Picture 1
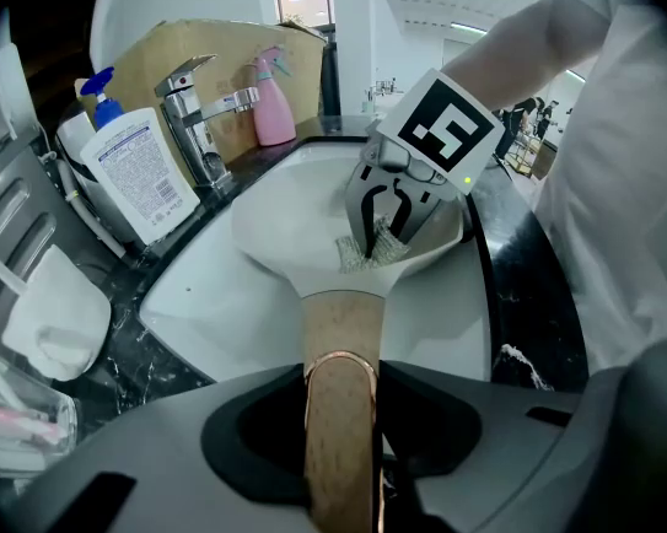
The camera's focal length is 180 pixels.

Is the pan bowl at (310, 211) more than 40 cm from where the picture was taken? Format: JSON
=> {"result": false}
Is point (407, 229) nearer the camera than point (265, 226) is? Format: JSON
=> {"result": true}
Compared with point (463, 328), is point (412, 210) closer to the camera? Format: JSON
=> {"result": false}
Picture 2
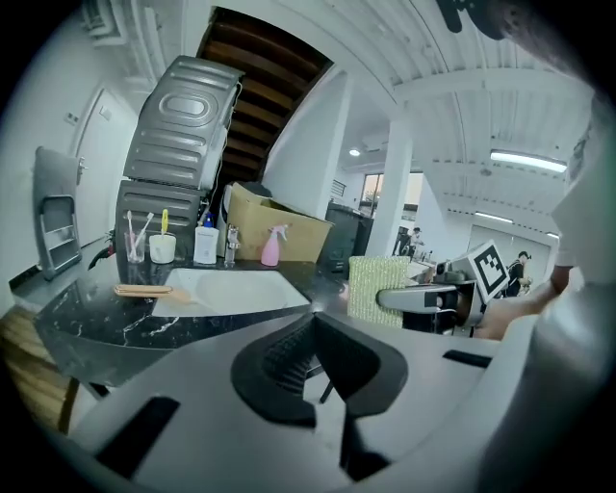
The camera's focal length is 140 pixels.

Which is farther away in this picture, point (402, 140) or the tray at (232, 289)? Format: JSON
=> {"result": "point (402, 140)"}
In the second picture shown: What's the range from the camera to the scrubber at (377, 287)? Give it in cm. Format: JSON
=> {"result_cm": 19.3}
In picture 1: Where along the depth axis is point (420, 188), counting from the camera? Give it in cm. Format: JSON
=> {"result_cm": 17.2}
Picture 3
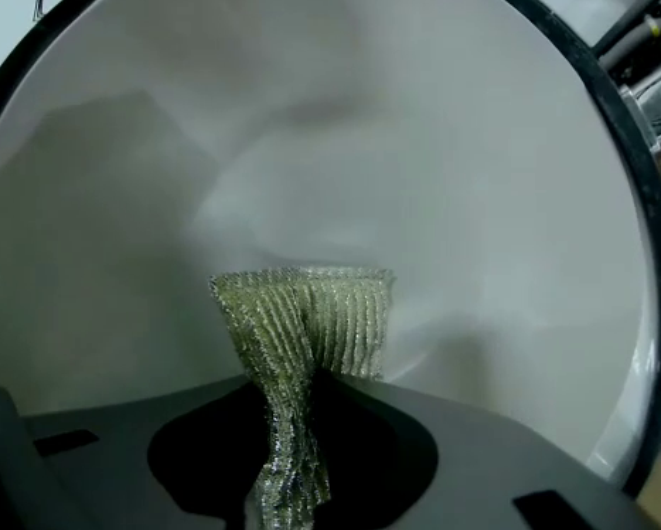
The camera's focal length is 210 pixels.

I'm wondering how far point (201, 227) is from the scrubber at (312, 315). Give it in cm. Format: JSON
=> {"result_cm": 8.0}
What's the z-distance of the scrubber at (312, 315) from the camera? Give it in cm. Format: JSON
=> {"result_cm": 10.4}
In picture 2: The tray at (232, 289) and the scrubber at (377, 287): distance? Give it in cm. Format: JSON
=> {"result_cm": 46.6}
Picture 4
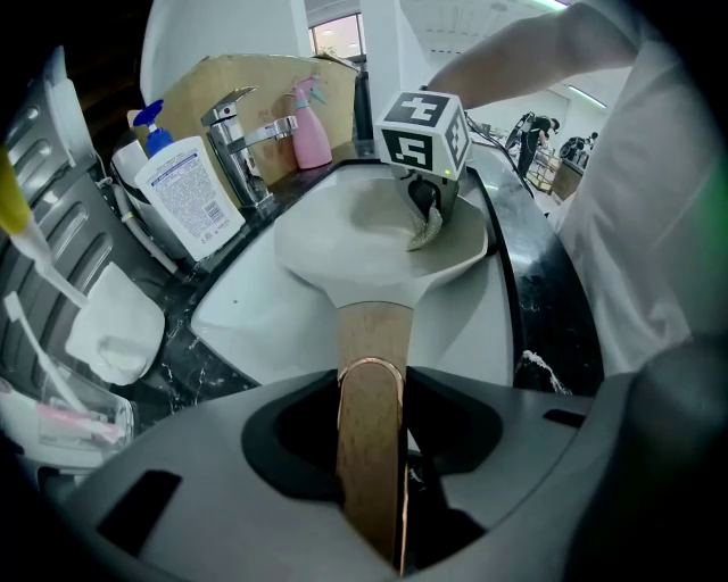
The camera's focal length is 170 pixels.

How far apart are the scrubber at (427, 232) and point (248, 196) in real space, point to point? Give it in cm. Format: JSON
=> {"result_cm": 30.2}
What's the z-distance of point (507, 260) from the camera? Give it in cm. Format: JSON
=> {"result_cm": 13.5}
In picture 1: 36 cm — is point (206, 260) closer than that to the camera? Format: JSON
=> {"result": true}
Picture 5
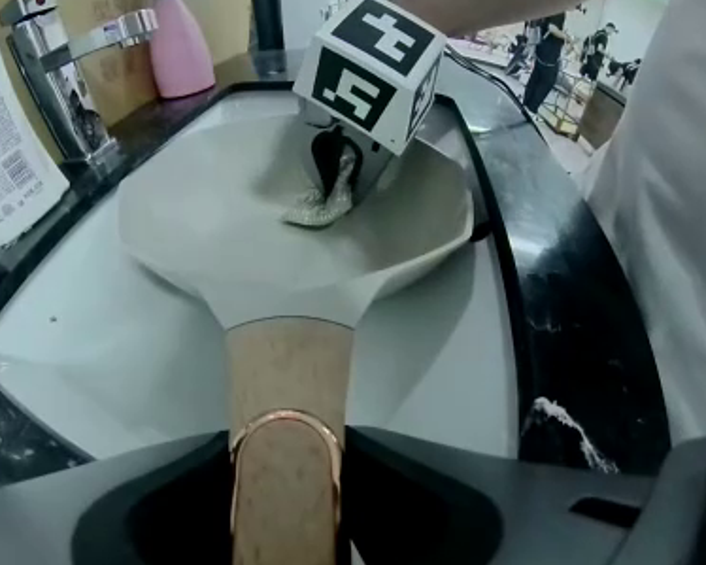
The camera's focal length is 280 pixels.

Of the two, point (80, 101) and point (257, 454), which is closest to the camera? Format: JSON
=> {"result": "point (257, 454)"}
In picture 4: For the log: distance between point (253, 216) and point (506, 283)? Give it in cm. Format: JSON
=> {"result_cm": 34.2}
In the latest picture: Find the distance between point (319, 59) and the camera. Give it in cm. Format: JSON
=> {"result_cm": 15.4}
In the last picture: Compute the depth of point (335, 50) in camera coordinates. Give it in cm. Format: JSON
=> {"result_cm": 14.2}
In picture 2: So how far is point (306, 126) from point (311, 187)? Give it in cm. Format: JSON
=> {"result_cm": 88.4}
